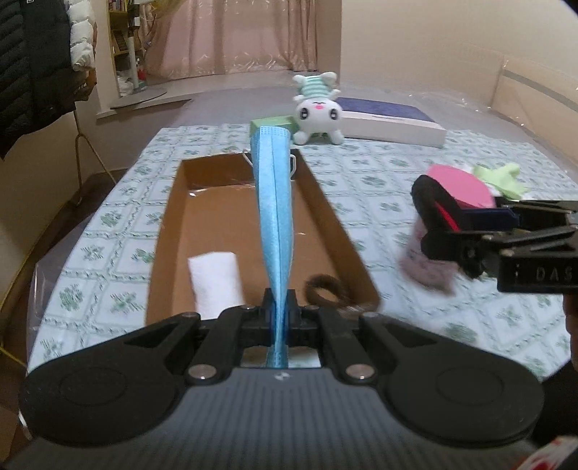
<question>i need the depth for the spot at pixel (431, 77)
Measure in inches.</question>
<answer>Close to 51.7 in.</answer>
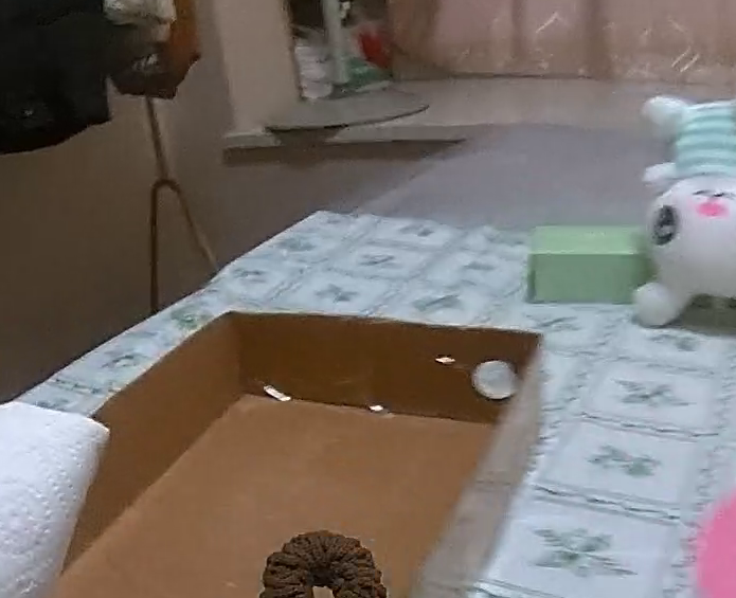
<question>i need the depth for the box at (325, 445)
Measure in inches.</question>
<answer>Close to 18.6 in.</answer>
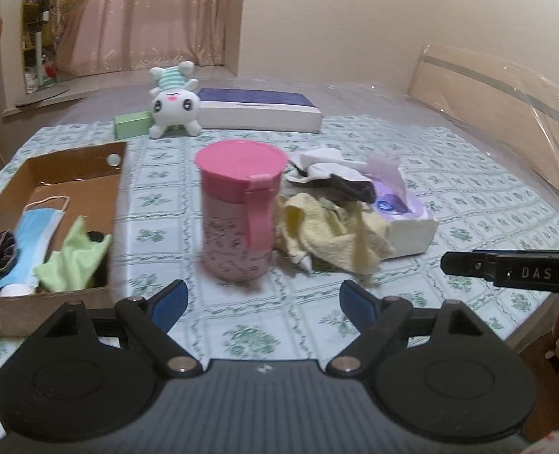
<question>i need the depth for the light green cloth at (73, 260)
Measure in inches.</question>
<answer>Close to 9.3 in.</answer>
